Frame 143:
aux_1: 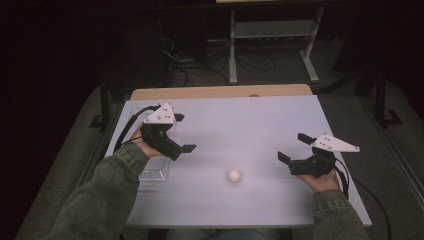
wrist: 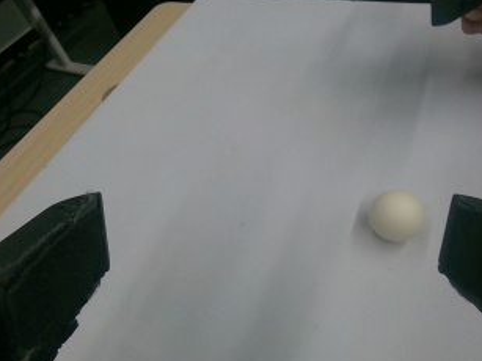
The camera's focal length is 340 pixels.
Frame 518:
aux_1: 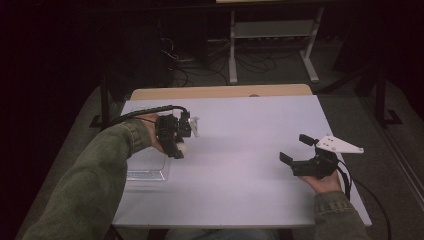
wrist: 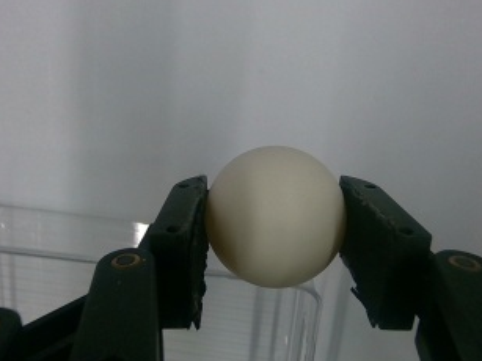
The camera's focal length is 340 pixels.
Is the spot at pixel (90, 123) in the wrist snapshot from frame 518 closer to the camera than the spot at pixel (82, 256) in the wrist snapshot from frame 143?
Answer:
No.
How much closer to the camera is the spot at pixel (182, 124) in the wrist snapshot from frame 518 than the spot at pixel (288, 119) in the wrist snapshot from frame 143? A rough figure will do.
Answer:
142 mm.
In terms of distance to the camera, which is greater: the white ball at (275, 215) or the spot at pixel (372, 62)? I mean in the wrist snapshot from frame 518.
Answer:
The spot at pixel (372, 62).
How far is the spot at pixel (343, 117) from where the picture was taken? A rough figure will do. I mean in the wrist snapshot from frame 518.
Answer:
Roughly 229 mm.
